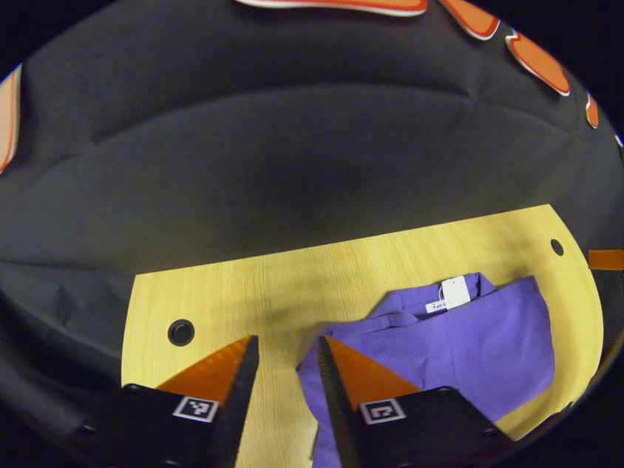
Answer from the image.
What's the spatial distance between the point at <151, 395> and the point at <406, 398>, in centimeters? About 10.2 cm apart.
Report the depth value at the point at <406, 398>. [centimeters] Somewhere near 6.6 cm.
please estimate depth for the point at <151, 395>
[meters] 0.055 m.
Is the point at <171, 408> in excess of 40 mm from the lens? Yes.
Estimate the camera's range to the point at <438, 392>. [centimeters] Somewhere near 6.6 cm.
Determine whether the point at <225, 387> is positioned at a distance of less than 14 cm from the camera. Yes.
